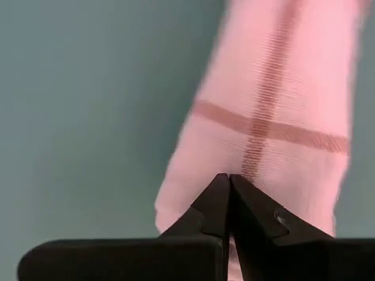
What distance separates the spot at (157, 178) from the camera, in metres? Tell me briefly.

I'd estimate 0.134 m.

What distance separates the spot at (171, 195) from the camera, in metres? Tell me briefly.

I'd estimate 0.107 m.

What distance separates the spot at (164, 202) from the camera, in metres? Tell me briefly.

I'd estimate 0.107 m.

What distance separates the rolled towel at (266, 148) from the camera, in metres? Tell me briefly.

I'd estimate 0.105 m.

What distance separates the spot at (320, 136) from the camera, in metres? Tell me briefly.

I'd estimate 0.106 m.

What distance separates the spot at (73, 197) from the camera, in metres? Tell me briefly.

I'd estimate 0.130 m.

